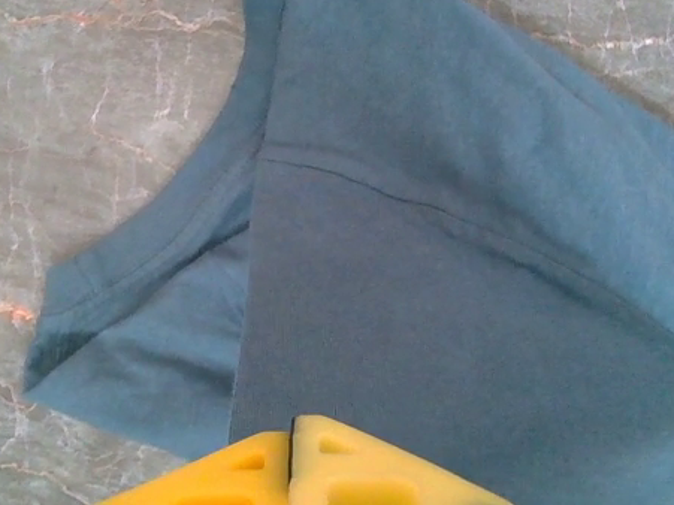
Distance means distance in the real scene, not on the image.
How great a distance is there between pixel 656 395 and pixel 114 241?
0.224 m

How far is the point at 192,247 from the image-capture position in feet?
0.796

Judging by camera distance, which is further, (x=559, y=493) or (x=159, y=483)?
(x=559, y=493)

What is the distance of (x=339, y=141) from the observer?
9.34 inches

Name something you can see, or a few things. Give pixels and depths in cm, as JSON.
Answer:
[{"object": "cloth", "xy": [456, 366], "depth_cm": 22.7}]

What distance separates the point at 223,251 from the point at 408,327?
8.3 centimetres

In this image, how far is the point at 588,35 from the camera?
0.818 feet

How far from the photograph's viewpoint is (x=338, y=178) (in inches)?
9.33

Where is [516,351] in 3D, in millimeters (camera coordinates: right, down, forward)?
(67, 37, 228)

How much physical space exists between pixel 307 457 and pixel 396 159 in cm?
17.3

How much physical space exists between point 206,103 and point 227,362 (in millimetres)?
110

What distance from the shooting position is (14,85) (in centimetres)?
23.5

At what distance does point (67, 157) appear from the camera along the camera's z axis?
24.0 cm

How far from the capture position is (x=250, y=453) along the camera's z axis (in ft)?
0.267

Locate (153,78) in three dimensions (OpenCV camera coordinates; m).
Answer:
(-0.077, -0.073, 0.239)

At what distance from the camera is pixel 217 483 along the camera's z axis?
0.072m

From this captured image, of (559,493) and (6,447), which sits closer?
(559,493)
